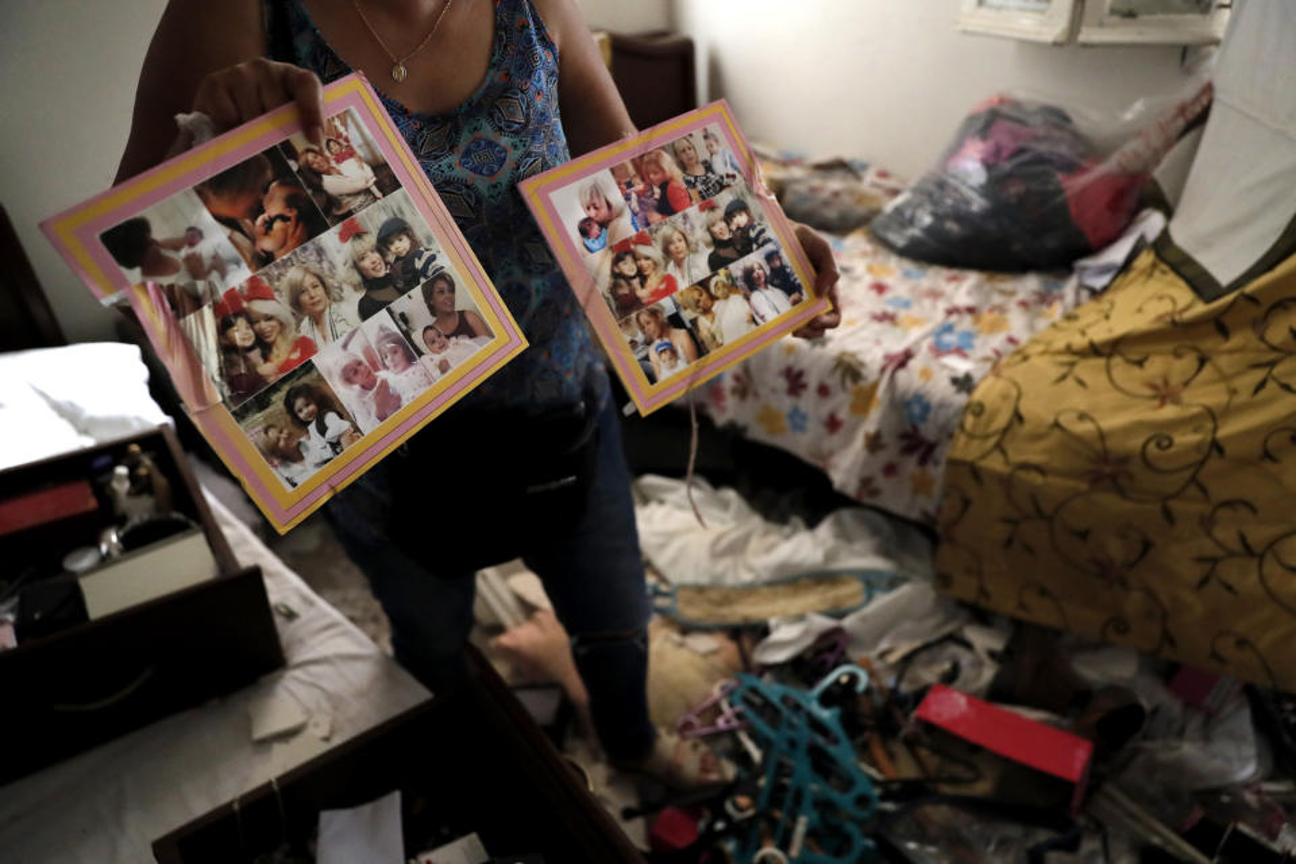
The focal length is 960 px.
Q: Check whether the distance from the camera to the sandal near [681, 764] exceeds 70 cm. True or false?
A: true
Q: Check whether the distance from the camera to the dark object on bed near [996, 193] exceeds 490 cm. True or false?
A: false
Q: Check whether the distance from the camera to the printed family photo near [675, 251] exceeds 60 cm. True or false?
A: true
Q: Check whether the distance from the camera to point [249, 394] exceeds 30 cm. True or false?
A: true
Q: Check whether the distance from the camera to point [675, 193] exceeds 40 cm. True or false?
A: true
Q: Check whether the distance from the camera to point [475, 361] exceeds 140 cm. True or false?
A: false
